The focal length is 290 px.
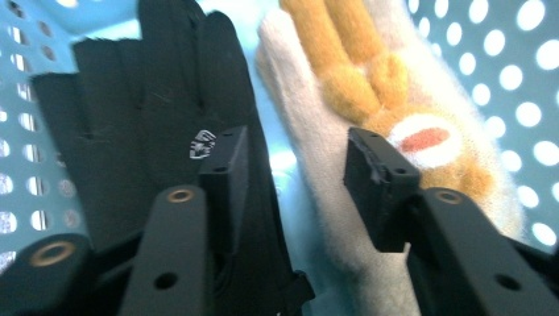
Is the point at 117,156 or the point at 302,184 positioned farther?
the point at 302,184

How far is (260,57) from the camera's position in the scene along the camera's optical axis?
0.509 feet

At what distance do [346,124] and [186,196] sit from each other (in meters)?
0.073

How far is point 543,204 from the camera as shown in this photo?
10.6cm

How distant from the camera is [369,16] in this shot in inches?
5.26

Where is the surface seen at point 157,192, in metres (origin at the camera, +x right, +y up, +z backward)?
(-0.049, -0.014, -0.115)

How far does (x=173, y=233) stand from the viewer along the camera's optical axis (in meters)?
0.061

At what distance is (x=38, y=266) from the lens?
0.172 ft

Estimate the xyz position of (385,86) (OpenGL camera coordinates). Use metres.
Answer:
(0.042, 0.029, -0.115)

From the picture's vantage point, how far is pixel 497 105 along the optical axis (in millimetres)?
114

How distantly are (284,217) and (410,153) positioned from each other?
7.6 cm

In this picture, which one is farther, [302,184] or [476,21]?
[302,184]

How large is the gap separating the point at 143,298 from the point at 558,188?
13.2 centimetres

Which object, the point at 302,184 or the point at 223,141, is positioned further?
the point at 302,184

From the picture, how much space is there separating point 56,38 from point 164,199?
0.151 metres

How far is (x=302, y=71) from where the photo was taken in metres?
0.132

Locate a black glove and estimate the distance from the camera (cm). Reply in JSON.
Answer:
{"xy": [144, 112], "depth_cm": 12.2}

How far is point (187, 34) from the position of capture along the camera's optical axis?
0.139 metres
